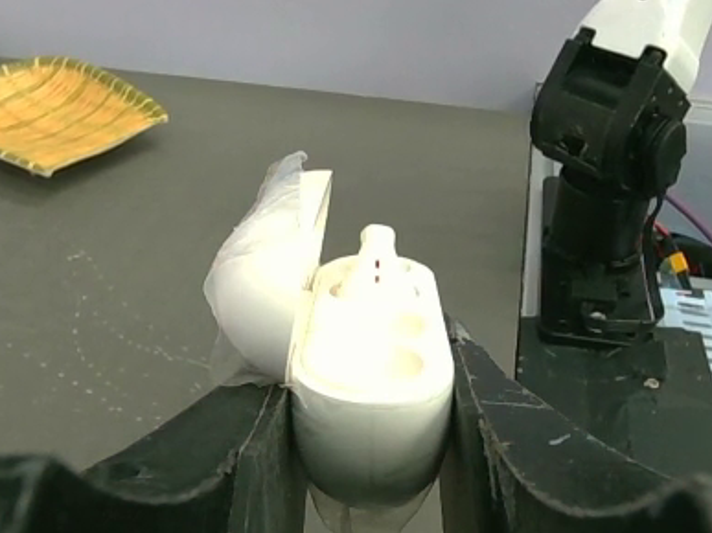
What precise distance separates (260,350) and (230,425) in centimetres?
1.5

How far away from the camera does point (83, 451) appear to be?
0.378 meters

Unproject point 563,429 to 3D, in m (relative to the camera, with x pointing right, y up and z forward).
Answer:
(0.026, -0.020, 0.089)

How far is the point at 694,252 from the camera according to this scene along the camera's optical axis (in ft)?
1.717

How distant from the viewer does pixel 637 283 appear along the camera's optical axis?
0.473 m

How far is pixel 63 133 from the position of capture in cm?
64.3

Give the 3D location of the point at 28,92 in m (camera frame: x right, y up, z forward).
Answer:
(-0.323, 0.171, 0.704)

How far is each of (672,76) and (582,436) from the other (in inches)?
14.77

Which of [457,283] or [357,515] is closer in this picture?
[357,515]

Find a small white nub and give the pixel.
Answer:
[376, 243]

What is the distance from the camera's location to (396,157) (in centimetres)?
63.9

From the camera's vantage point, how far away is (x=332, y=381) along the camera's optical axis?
0.098 metres

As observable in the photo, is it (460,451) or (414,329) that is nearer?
(460,451)

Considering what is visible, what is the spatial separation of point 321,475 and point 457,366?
0.027 metres

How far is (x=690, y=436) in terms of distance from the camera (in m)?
0.385

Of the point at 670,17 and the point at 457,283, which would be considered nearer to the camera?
the point at 670,17

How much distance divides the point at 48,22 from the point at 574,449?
91.5 centimetres

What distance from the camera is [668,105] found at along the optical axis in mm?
409
